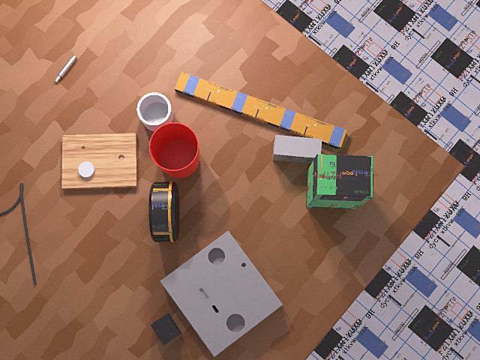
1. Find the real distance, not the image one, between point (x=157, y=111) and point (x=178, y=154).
7.3 centimetres
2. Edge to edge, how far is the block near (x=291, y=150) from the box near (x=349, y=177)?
1.2 centimetres
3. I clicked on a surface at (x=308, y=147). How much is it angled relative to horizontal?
0 degrees
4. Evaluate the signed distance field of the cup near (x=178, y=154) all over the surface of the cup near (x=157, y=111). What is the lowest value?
1.6 centimetres
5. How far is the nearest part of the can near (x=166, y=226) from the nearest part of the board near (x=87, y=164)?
3.2 centimetres
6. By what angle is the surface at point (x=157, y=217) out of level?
17 degrees
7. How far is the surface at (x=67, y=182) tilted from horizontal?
0 degrees
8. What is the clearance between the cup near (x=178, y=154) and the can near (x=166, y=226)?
1.0 centimetres
